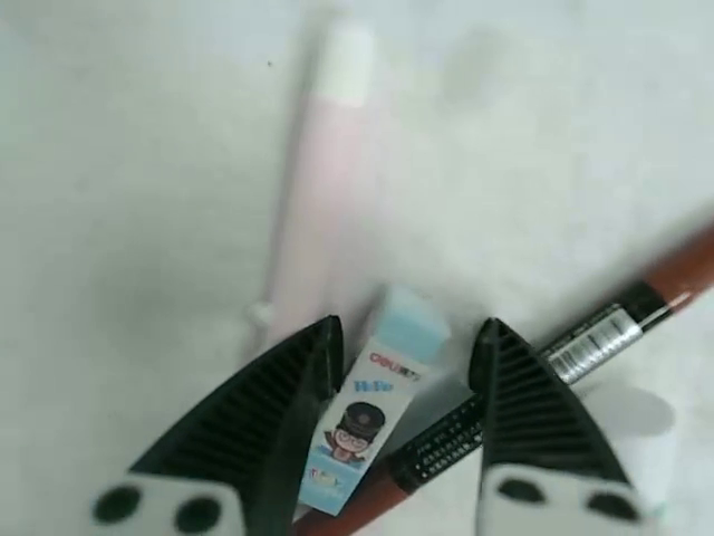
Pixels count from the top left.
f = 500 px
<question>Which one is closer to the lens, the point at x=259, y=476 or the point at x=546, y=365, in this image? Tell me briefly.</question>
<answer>The point at x=259, y=476.</answer>
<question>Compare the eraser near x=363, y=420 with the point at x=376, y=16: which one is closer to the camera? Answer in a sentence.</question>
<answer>The point at x=376, y=16 is nearer the lens.</answer>
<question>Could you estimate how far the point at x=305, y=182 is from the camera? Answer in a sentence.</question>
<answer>I'd estimate 11.5 centimeters.</answer>
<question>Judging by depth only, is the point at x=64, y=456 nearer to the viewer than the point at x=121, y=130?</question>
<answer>Nope.</answer>
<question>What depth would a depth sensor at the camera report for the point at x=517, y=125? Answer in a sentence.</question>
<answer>It's roughly 10.9 centimeters from the lens.</answer>
